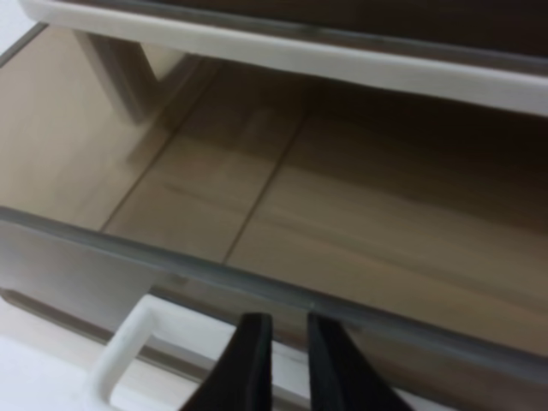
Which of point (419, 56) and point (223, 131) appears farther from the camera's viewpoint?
point (223, 131)

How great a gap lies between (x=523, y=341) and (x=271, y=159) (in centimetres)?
14.5

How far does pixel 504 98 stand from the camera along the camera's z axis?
14.8 centimetres

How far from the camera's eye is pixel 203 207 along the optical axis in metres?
0.264

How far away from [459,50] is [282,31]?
0.054 metres

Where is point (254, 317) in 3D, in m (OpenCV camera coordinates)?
(-0.005, 0.024, 0.113)

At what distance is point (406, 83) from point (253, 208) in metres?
0.120

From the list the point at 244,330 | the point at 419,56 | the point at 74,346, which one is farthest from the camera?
the point at 74,346

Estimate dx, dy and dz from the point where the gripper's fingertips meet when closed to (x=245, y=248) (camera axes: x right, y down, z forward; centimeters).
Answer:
(-1.7, -1.0, 12.7)

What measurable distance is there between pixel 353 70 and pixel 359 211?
10.2cm

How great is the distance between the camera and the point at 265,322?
0.361 feet

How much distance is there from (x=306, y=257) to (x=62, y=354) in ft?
0.367

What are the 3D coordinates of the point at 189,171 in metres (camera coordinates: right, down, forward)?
(-0.046, -0.019, 0.278)

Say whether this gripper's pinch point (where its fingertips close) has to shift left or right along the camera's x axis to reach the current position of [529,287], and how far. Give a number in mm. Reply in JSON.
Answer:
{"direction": "right", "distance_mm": 103}

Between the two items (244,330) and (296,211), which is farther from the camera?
(296,211)

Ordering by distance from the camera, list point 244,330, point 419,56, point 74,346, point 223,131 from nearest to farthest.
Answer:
point 244,330 → point 419,56 → point 74,346 → point 223,131

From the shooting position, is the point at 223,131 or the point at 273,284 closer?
the point at 273,284

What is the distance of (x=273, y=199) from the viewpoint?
0.863 feet

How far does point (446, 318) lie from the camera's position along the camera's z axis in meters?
0.216

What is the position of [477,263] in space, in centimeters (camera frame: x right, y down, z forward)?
(8.8, 2.5, 23.0)

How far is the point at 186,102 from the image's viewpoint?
0.306 meters

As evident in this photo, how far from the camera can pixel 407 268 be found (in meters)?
0.233

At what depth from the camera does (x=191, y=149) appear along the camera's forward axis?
0.286 m

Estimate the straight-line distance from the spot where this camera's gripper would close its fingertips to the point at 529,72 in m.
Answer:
0.096

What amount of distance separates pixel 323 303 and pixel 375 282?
123mm

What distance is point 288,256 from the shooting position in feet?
0.796

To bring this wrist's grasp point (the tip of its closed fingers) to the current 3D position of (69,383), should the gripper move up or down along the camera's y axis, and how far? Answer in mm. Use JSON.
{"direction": "down", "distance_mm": 42}
